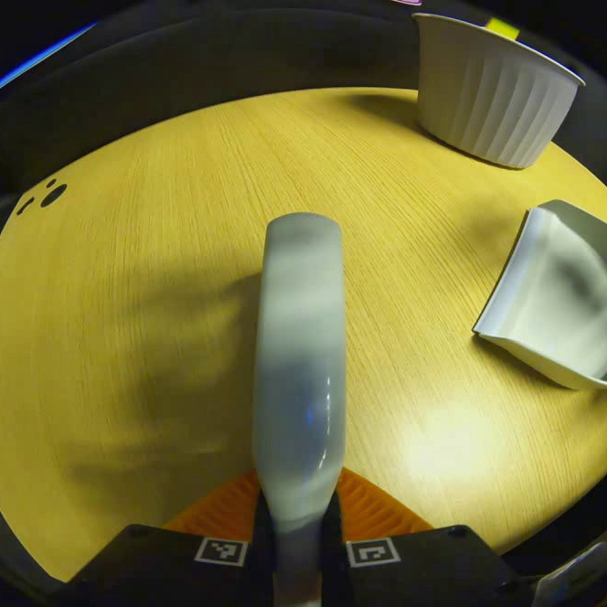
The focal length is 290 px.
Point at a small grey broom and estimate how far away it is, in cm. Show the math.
Pixel: (300, 366)
Endpoints: (253, 434), (345, 436)
Apparent span = √((345 − 253)² + (436 − 434)²) = 92 px
Real span ≈ 3.2 cm
Depth = focal length × real span / apparent span = 290 × 3.2 / 92 = 10.1 cm
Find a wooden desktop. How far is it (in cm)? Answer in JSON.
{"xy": [121, 347], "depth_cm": 15.9}
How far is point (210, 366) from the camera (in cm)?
15.2
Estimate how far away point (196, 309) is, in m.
0.162
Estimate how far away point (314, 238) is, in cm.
11.7
